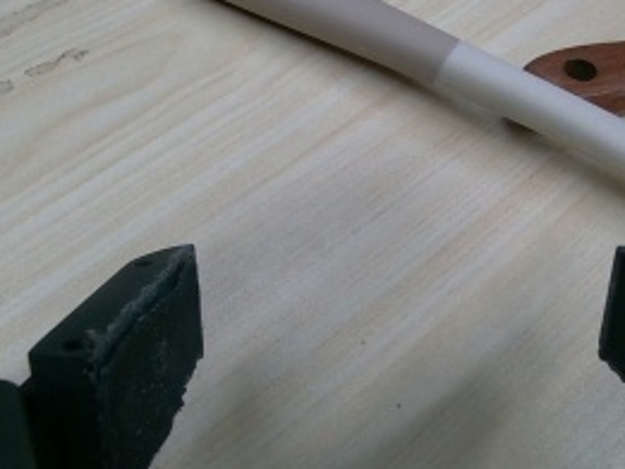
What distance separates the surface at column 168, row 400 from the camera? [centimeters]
The camera is 8.3 centimeters from the surface at column 168, row 400.
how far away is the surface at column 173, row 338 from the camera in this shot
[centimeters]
Approximately 8.5 centimeters.
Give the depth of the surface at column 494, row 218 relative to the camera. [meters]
Estimated at 0.138 meters.
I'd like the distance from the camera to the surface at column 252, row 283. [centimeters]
It's about 13.1 centimeters away.
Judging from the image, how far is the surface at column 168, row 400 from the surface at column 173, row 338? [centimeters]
It comes to 1.0 centimeters.
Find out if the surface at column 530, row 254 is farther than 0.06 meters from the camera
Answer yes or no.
yes
